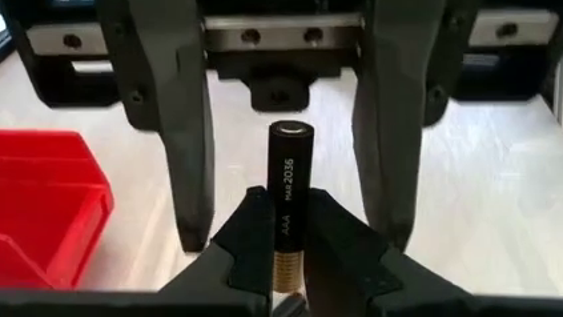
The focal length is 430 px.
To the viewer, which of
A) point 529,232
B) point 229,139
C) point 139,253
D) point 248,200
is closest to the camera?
point 248,200

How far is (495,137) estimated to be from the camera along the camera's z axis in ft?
1.608

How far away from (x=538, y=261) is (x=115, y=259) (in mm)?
342

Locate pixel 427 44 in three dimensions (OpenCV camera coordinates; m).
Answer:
(0.037, -0.029, 0.113)

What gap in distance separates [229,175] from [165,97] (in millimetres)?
325

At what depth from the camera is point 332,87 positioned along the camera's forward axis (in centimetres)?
55.3

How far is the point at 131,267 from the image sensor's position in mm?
341

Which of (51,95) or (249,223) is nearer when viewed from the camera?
(249,223)

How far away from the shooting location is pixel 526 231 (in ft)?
1.296

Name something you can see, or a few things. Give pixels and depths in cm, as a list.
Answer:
- single battery (288,204): 10.0 cm

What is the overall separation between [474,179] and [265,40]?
0.358m

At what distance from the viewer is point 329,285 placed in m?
0.074

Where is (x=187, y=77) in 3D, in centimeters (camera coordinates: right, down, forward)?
(-2.4, -2.0, 10.7)

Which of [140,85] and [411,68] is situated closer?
[411,68]

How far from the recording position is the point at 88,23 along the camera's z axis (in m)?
0.134

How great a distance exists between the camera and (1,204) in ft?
1.132

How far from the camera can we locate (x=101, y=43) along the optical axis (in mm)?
137
